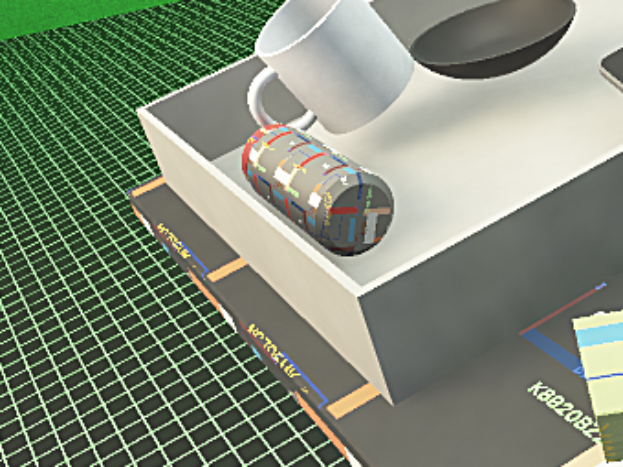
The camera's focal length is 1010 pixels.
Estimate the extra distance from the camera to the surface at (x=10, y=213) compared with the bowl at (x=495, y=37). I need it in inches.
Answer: 76.6 inches
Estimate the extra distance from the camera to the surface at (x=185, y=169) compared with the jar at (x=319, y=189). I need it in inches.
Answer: 4.2 inches
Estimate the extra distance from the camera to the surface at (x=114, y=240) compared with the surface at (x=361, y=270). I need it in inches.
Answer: 69.9 inches
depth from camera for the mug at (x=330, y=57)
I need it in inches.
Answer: 29.5 inches
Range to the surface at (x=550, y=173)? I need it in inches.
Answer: 28.2 inches
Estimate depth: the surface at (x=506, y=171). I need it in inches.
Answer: 28.9 inches
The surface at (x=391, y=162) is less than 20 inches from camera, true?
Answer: No
